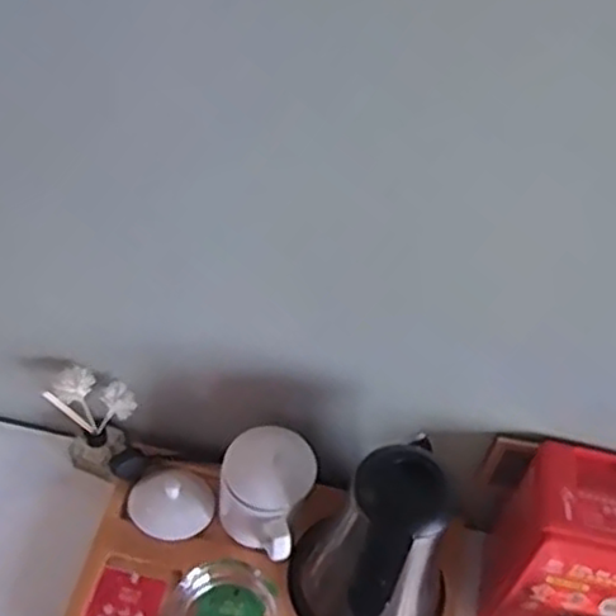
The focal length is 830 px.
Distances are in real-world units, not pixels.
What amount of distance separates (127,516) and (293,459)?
0.644 feet

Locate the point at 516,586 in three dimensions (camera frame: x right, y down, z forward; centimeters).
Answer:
(19.0, 25.4, 75.5)

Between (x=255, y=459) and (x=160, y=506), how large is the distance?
126mm

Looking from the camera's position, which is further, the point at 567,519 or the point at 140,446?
the point at 140,446

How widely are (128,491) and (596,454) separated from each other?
0.46 meters

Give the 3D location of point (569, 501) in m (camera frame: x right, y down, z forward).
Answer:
(0.225, 0.167, 0.720)

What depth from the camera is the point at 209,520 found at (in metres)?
0.85

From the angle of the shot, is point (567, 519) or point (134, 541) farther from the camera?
point (134, 541)

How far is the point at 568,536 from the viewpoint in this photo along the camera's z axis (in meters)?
0.70

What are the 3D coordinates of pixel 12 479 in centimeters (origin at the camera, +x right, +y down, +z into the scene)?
(-32.5, 18.8, 88.8)

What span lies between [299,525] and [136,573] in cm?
17.1

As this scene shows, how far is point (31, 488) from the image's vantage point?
0.88 metres

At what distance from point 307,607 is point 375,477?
0.19m

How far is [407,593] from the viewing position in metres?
0.74

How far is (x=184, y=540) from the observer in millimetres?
836

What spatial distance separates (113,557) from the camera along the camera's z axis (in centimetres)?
81.1

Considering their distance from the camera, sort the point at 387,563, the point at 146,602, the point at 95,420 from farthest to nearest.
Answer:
the point at 95,420 → the point at 146,602 → the point at 387,563

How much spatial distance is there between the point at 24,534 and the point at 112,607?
0.14m

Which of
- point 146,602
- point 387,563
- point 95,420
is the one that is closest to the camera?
point 387,563

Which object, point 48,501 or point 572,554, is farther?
point 48,501

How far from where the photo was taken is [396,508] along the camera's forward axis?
66.7 centimetres

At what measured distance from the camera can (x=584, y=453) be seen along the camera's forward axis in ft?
2.49

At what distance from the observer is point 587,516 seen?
711 mm
